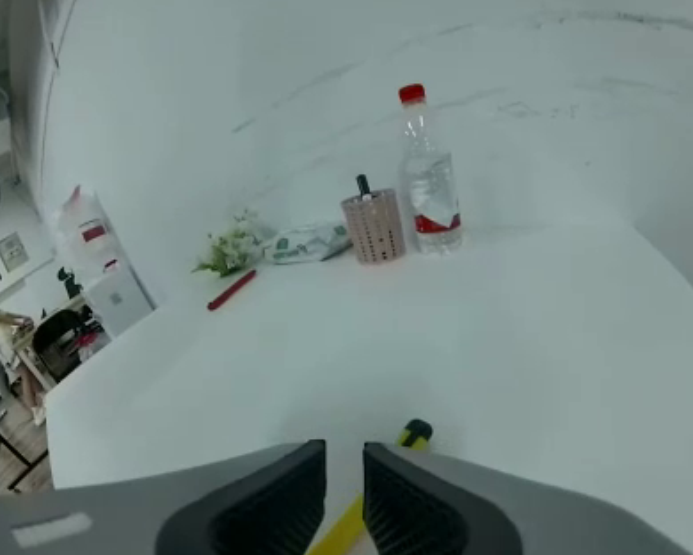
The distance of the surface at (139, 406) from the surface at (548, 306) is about 451 millimetres.
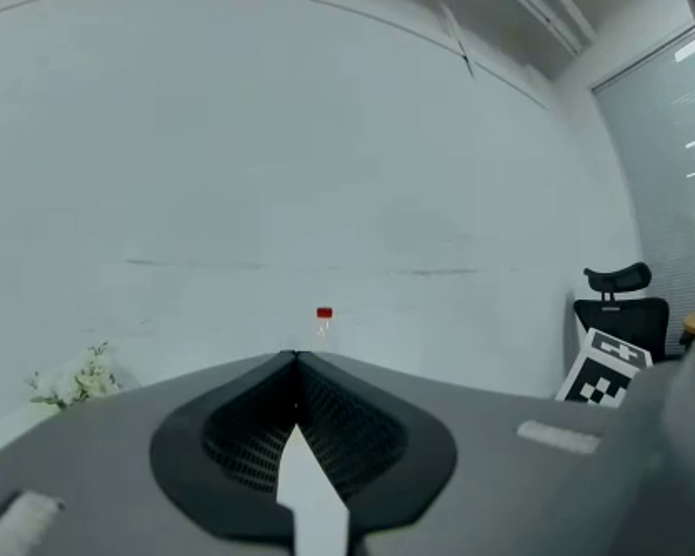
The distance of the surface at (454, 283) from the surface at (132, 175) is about 937 millimetres.
